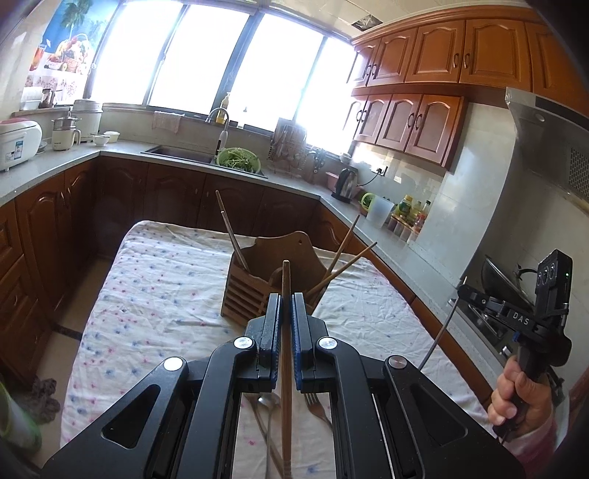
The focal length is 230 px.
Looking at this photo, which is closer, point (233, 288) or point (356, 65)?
point (233, 288)

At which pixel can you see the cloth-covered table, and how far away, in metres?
(158,287), 0.379 metres

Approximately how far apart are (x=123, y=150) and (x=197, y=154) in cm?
56.2

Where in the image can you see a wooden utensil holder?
[266, 271]

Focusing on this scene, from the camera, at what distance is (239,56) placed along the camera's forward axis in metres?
1.419

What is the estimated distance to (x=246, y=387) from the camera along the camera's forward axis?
6.6 cm

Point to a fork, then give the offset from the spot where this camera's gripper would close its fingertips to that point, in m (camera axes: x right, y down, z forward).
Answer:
(317, 407), offset (0.052, 0.212, 0.140)

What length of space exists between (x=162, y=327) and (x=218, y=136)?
1.587 meters

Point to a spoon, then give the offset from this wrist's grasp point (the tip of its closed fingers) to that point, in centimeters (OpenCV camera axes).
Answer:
(267, 403), offset (-2.1, 18.9, 12.7)

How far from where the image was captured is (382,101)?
128.8cm

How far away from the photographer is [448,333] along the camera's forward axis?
1.641ft

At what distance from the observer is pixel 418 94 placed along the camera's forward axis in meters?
0.973

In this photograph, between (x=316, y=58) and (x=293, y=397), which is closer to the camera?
(x=293, y=397)

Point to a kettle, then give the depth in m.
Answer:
(346,184), 1.477 m

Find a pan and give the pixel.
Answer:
(501, 284)

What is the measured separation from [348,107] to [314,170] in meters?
0.711

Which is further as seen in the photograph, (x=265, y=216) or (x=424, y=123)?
(x=265, y=216)

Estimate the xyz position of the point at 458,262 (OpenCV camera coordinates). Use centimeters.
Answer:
(77.3, 9.1, 77.9)

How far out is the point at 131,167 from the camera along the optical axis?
102.8 centimetres

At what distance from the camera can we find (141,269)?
0.402 metres

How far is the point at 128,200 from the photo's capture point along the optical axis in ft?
3.650

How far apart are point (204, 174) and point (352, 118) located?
4.234ft

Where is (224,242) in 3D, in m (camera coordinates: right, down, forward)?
(-0.158, 0.002, 0.595)
